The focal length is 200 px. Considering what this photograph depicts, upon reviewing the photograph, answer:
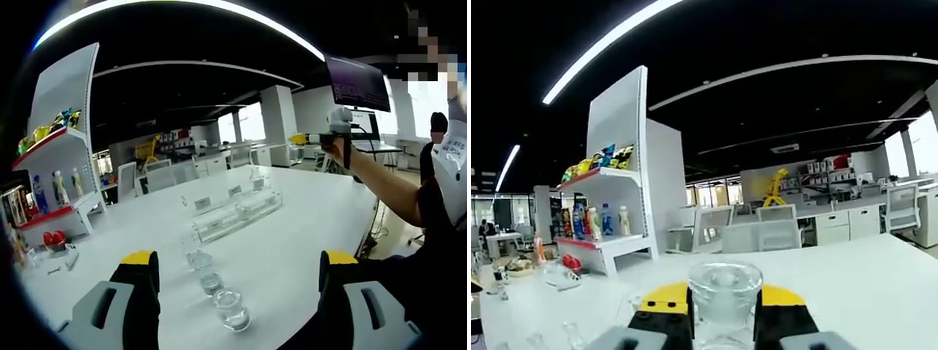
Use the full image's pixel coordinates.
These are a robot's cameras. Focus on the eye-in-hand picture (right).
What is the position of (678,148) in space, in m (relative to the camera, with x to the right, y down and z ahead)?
(-0.518, -0.507, 3.927)

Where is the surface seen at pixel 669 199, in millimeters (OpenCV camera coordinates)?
(-592, 414, 3362)

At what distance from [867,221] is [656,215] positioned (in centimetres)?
286.2

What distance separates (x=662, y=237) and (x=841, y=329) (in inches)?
115.85

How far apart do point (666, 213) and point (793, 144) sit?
3.702 m

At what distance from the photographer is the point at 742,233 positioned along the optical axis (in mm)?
1141

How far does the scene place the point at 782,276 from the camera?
636 mm

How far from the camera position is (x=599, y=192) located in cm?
132.3

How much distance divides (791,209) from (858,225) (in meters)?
0.833

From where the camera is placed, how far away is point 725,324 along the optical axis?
9.1 centimetres

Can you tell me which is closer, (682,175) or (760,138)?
(682,175)

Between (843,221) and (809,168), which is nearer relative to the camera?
(843,221)

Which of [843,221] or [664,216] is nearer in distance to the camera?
[843,221]

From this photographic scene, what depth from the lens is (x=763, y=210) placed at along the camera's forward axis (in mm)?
2181

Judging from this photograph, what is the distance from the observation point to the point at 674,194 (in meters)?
3.509

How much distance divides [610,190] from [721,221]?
928 millimetres

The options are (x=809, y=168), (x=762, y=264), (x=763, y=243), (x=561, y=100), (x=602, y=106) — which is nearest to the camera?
(x=762, y=264)

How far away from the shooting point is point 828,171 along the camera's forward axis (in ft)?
15.022

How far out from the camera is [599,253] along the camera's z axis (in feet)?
2.826

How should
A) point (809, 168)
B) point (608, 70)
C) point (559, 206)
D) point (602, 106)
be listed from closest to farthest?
point (602, 106) < point (608, 70) < point (809, 168) < point (559, 206)

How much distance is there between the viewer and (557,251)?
1.258 metres

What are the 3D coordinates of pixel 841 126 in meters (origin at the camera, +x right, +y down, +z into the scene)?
(3.381, -1.269, 4.144)

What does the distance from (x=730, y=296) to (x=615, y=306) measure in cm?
64.9
